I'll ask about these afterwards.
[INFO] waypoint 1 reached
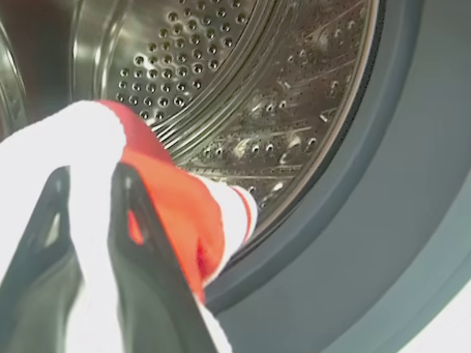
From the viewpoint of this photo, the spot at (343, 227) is 19.2 centimetres away.
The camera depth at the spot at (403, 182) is 17.3 centimetres.
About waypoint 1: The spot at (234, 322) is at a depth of 22.0 centimetres.
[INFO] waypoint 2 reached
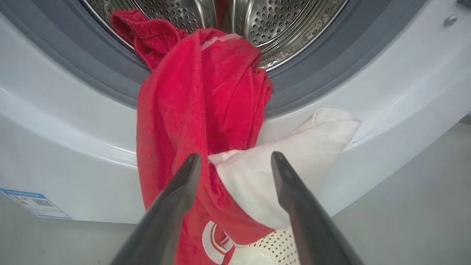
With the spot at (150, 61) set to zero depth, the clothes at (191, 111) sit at -5.5 centimetres.
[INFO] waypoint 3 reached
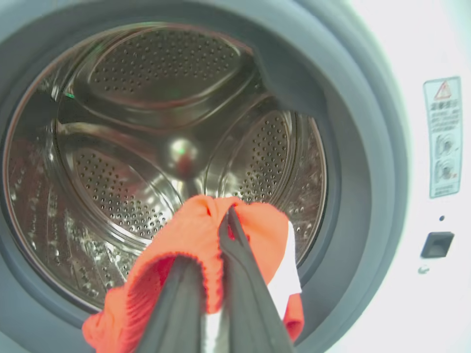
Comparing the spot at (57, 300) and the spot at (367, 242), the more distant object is the spot at (57, 300).
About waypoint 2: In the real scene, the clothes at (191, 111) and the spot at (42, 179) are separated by 24.8 centimetres, point to point.
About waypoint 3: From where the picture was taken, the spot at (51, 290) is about 22.3 centimetres away.
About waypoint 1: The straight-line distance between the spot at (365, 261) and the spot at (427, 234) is 2.3 centimetres.
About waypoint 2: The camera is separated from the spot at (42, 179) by 22.3 centimetres.
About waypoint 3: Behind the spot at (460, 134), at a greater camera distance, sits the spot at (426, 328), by 4.7 centimetres.
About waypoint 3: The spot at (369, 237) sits 15.2 centimetres from the camera.
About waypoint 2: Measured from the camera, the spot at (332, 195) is 28.5 centimetres away.
